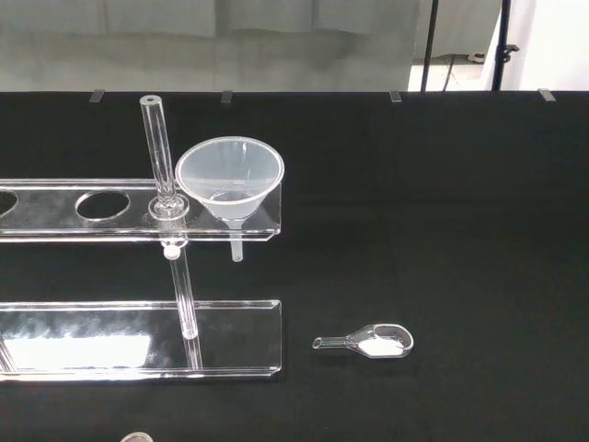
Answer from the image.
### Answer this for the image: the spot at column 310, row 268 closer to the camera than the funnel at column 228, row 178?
No

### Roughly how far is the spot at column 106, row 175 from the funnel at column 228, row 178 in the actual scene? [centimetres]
40.2 centimetres

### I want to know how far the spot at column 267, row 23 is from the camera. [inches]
51.1 inches

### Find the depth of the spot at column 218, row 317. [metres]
0.633 metres

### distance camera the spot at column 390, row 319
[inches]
25.1 inches

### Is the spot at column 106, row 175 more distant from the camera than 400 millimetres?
Yes

